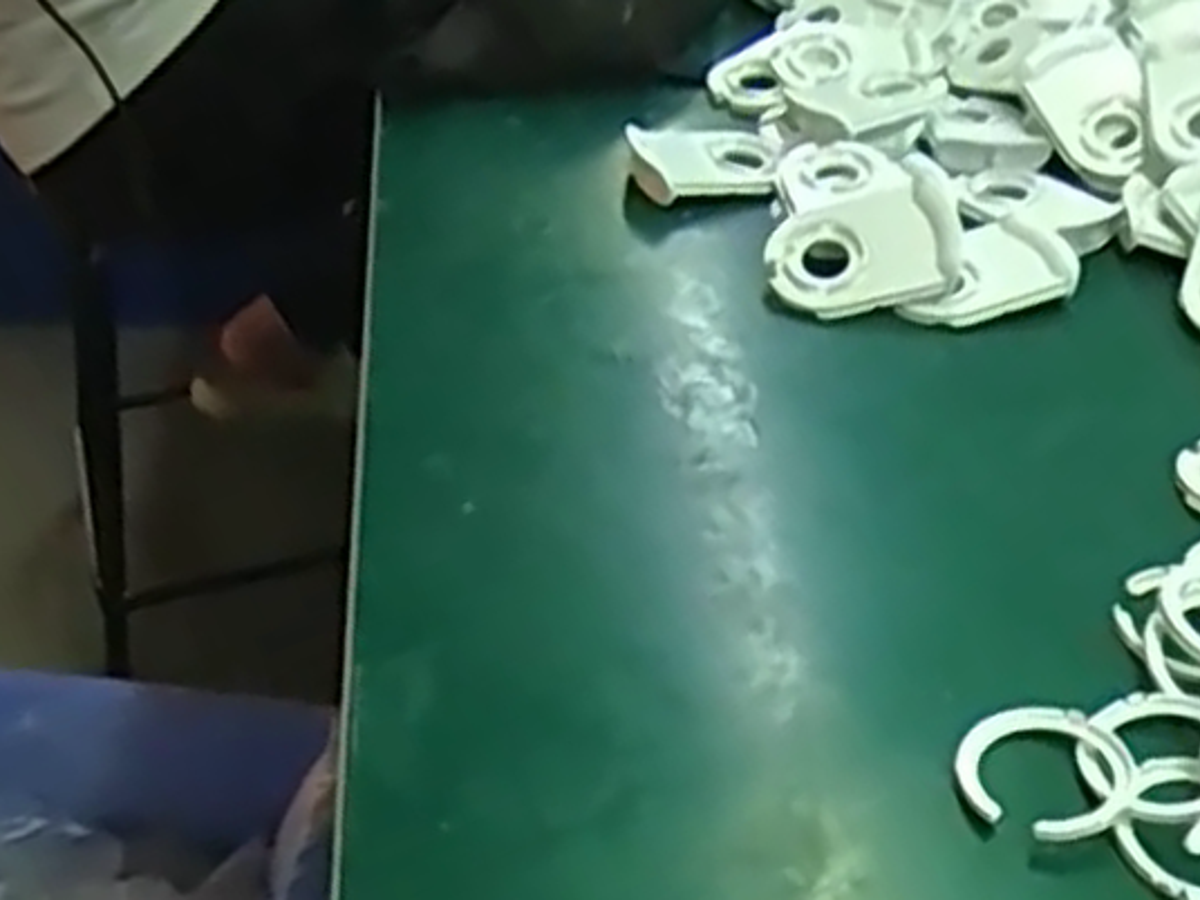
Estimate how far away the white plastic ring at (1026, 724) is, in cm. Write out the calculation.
Endpoints: (953, 773), (1137, 773)
True span ≈ 5.5 cm
Span in pixels = 1137 − 953 = 184 px
Focal length ≈ 1530 px
Distance = focal length × true span ÷ span in pixels = 1530 × 5.5 ÷ 184 = 45.7 cm
